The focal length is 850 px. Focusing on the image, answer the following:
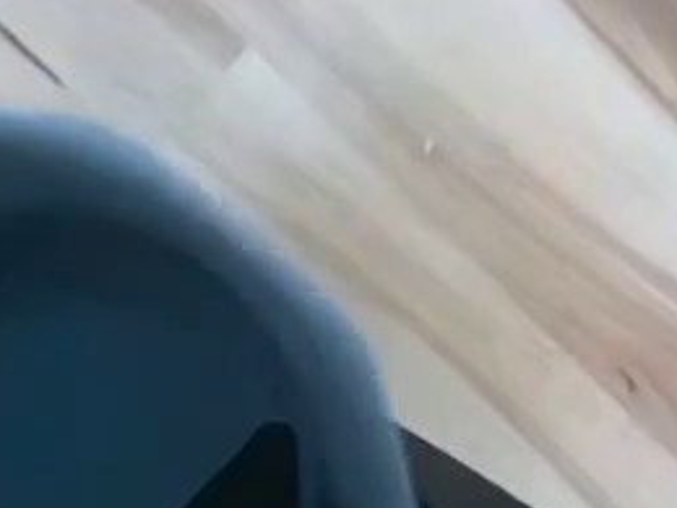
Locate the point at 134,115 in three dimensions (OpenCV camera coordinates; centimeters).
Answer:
(-4.0, -2.7, 16.3)

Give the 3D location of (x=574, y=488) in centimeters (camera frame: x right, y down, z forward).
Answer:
(4.7, 4.7, 17.3)

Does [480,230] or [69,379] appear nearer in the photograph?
[69,379]

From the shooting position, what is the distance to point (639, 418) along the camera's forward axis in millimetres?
174

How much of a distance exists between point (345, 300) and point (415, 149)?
32mm

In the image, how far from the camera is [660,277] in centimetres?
17.4

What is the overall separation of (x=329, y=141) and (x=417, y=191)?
0.78 inches

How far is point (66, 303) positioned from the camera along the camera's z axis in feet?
0.473

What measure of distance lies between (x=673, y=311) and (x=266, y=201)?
0.083m

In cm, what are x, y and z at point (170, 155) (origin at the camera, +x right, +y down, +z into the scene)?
(-3.3, -1.9, 16.4)

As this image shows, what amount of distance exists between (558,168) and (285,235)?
55mm

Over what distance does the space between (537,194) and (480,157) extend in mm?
13

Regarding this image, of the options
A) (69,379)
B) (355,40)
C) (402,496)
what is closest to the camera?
(402,496)

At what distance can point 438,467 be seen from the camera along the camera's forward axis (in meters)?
0.088

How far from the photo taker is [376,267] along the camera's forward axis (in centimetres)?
16.8

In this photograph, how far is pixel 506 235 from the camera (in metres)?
0.171

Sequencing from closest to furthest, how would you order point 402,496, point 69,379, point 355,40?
point 402,496, point 69,379, point 355,40

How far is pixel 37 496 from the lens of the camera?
5.77 inches

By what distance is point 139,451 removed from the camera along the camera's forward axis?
0.148m

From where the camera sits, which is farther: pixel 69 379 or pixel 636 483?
pixel 636 483

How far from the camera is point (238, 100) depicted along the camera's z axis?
0.165 m

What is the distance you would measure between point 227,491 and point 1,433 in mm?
83

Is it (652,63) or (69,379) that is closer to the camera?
(69,379)
